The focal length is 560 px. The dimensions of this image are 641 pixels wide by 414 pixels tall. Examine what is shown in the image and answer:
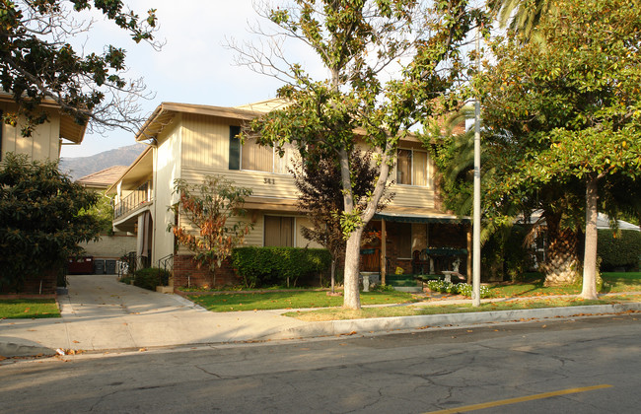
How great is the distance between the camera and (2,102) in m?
16.1

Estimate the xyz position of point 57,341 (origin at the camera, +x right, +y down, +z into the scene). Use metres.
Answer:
(-4.35, 2.23, 9.21)

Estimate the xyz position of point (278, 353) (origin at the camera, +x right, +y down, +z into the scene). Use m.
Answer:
(-0.67, 2.34, 8.88)

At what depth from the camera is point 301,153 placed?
1328 centimetres

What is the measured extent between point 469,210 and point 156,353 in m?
13.4

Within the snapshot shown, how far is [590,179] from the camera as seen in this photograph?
53.6 ft

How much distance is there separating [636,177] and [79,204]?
16409 mm

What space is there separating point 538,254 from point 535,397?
70.1 ft

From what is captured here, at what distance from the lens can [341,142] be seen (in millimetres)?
12883

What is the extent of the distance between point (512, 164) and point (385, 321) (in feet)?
25.1

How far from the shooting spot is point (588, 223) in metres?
16.5

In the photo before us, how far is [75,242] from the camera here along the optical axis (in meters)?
13.9

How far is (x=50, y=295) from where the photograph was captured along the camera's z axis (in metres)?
14.8

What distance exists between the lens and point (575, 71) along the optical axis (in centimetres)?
1491

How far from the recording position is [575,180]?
59.3ft

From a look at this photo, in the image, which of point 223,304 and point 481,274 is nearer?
point 223,304

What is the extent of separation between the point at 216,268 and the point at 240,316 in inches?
256

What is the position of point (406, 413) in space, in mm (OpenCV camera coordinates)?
(834, 1997, 5383)

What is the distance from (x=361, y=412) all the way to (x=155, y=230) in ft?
58.6

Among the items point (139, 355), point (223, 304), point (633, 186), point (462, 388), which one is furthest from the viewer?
point (633, 186)

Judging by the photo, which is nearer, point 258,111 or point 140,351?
point 140,351

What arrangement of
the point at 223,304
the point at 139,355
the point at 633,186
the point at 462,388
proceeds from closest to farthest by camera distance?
1. the point at 462,388
2. the point at 139,355
3. the point at 223,304
4. the point at 633,186

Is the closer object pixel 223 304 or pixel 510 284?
pixel 223 304
